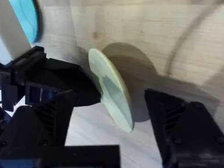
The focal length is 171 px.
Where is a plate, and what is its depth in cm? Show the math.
Location: (111, 88)
Edges: (99, 50), (127, 131)
Apparent size = sqrt((127 - 99)^2 + (131 - 50)^2) = 86 px
Real size: about 10.5 cm
Distance = focal length * real size / apparent size = 171 * 10.5 / 86 = 20.9 cm
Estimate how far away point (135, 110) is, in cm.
23.7
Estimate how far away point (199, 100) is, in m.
0.175
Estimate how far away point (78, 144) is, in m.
0.382
